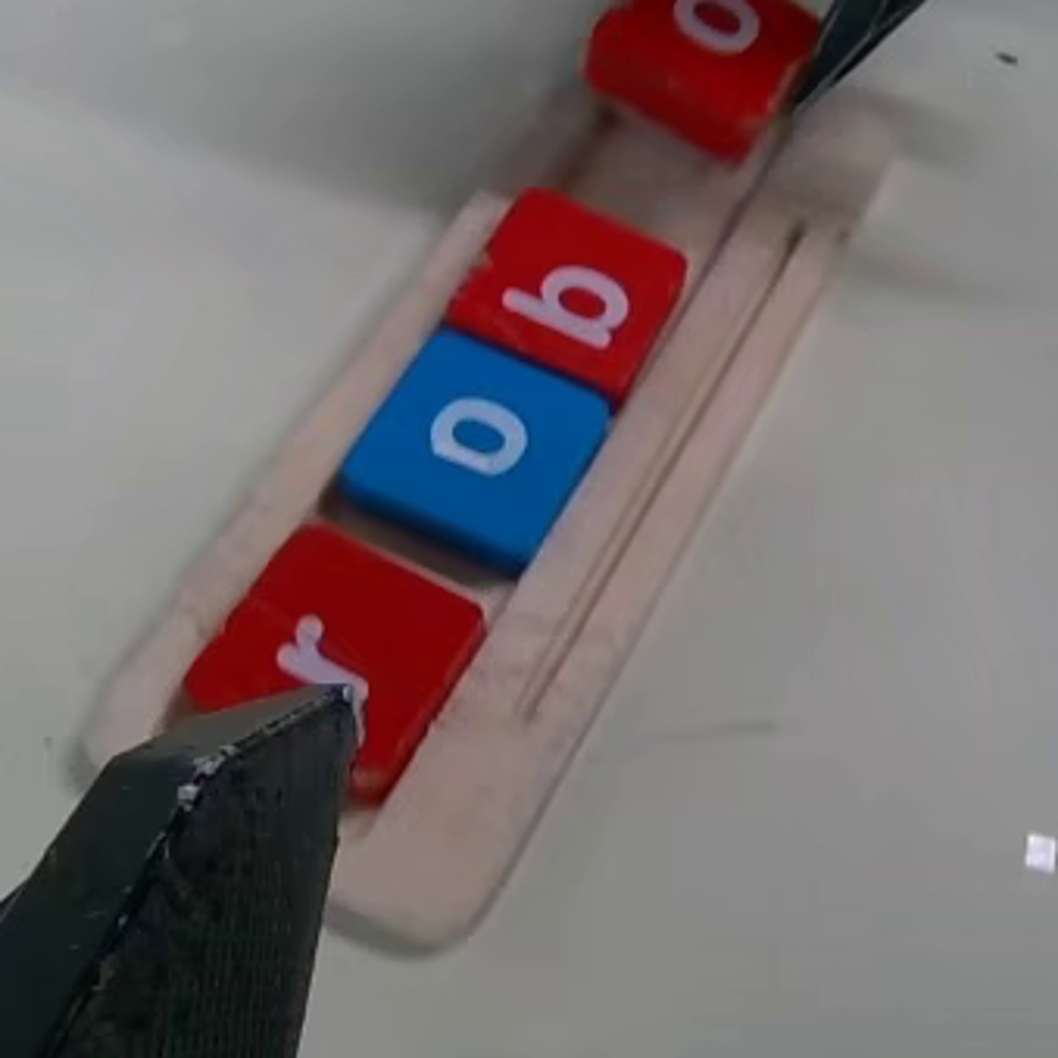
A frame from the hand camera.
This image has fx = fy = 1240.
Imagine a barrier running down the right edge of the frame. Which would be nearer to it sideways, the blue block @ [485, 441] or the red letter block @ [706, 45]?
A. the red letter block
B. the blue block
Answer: A.
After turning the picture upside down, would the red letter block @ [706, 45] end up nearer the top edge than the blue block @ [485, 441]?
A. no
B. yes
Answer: A.
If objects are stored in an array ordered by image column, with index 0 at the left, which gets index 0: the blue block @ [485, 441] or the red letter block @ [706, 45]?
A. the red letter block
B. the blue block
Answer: B.
